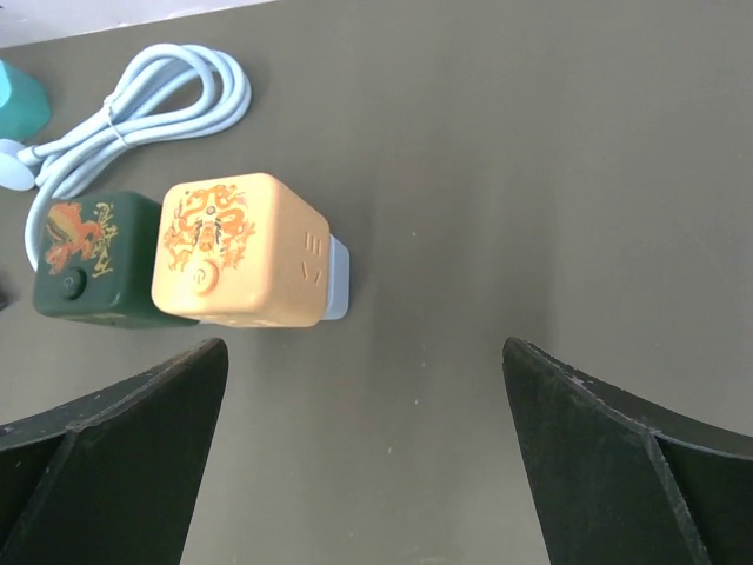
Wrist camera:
> Suppose the dark green plug at (88, 259) leans over sideways onto the pale blue socket strip. Which side of the dark green plug at (88, 259) should be propped, left or right, camera's view?
A. right
B. left
A.
> Is the claim 'the dark green plug at (88, 259) is not on the left side of the photo' correct?
A. no
B. yes
A.
